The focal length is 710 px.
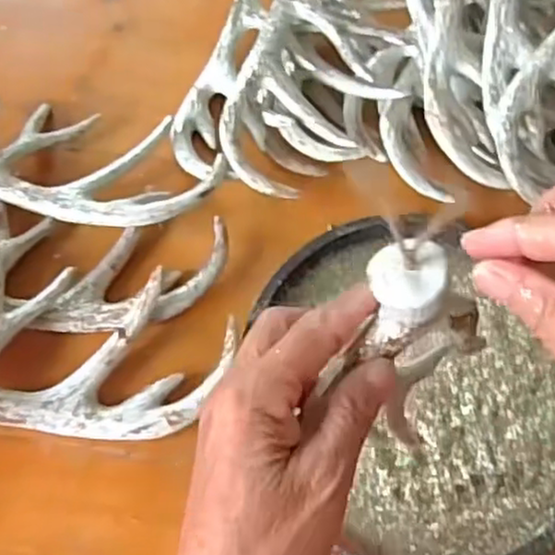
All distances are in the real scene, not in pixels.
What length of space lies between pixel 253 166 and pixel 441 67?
156 millimetres

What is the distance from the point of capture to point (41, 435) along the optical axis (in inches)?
18.24

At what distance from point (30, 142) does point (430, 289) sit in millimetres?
387

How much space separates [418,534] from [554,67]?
1.036 ft

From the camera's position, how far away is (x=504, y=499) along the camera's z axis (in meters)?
0.44

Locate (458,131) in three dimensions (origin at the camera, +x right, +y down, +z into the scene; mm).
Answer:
(132, -106, 504)

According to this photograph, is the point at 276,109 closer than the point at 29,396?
No

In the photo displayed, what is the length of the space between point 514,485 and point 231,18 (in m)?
0.42

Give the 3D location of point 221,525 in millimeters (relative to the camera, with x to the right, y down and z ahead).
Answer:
(-19, 86, 261)

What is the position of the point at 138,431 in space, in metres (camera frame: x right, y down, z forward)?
(-0.085, 0.094, 0.455)

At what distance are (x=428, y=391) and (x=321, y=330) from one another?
0.21 m

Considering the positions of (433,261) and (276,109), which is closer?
(433,261)

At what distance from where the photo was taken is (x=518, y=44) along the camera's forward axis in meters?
0.49

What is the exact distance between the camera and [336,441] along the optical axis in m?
0.27

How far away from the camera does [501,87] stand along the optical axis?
0.48 m

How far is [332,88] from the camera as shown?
1.869ft

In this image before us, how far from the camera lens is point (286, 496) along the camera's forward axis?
0.853ft

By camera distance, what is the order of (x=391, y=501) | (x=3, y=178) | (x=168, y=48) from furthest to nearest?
(x=168, y=48), (x=3, y=178), (x=391, y=501)

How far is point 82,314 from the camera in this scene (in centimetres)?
48.7

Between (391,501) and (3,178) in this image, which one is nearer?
(391,501)

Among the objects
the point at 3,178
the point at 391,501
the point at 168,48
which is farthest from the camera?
the point at 168,48

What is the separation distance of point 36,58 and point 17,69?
18mm

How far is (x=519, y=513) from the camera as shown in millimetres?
438
